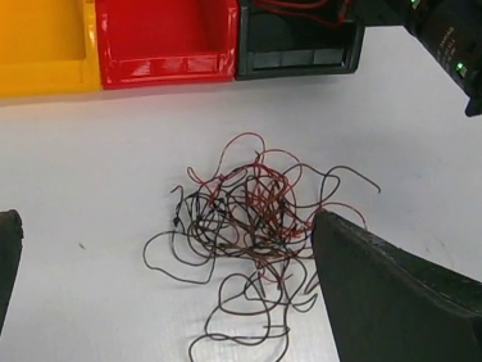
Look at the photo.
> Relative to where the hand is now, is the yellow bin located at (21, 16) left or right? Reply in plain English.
It's left for the yellow bin located at (21, 16).
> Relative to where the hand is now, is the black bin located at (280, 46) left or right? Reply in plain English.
It's right for the black bin located at (280, 46).
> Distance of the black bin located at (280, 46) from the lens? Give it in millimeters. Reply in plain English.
The black bin located at (280, 46) sits about 477 mm away.
